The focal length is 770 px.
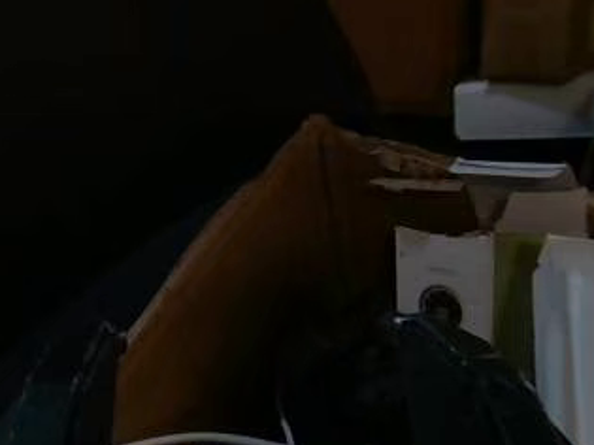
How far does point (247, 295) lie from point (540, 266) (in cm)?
15.5

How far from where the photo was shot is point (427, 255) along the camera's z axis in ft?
1.383

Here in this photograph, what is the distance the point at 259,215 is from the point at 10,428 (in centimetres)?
35.2

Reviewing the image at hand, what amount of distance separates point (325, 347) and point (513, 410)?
1.230 feet

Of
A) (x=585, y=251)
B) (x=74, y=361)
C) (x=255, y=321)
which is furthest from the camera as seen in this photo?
(x=255, y=321)

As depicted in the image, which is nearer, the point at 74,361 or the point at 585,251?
the point at 74,361

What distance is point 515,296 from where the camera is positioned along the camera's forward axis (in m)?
0.385

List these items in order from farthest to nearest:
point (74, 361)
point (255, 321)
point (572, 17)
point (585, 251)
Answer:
point (572, 17)
point (255, 321)
point (585, 251)
point (74, 361)

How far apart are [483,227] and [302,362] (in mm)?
128

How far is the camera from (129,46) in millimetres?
391

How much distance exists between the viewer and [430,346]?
0.344 feet

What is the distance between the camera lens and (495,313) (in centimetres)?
39.4

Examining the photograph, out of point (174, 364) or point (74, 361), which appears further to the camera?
point (174, 364)

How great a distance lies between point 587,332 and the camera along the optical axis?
1.138 feet

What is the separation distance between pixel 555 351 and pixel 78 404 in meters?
0.295

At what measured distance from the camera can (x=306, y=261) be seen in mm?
468

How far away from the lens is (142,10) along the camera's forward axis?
1.288ft

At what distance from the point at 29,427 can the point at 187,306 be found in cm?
32.4

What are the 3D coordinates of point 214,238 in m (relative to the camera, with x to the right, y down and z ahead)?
(-0.045, 0.009, 0.415)

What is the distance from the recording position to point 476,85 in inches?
41.24

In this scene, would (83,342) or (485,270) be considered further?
(485,270)

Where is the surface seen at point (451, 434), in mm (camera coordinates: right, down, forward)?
(18, 25, 91)

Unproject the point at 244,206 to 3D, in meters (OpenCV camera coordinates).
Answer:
(-0.030, -0.009, 0.426)
